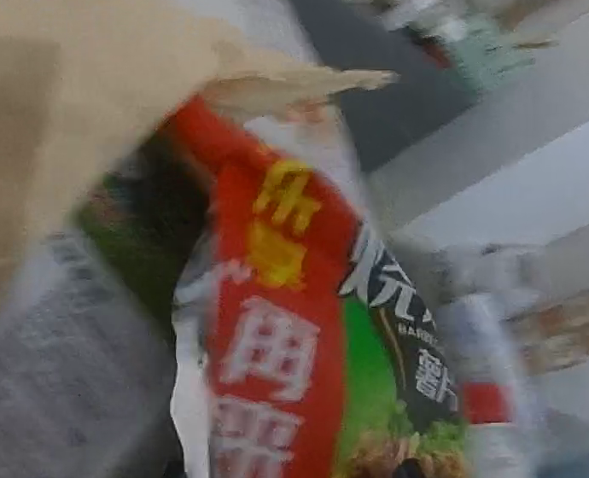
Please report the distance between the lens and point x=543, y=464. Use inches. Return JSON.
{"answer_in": 52.9}
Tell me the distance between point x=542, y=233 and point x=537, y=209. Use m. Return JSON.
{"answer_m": 0.179}
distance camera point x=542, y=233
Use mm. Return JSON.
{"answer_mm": 1565}
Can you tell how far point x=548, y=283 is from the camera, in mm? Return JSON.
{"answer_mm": 1600}
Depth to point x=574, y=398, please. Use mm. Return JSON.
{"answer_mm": 1432}
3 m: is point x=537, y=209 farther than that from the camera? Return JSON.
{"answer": false}
